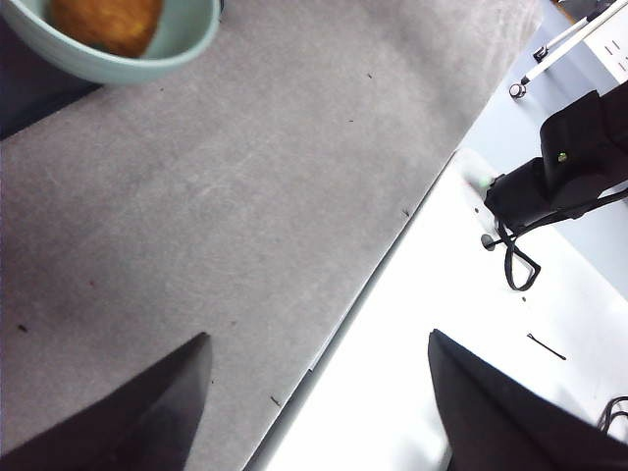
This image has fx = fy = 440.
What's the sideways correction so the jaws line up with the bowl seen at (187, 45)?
Left 8.7 cm

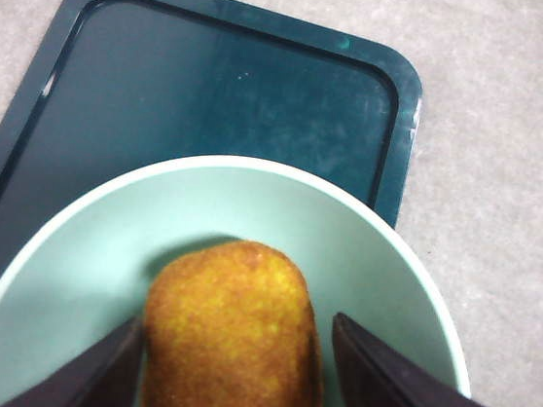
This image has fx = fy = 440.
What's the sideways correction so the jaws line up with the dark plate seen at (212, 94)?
Left 1.3 cm

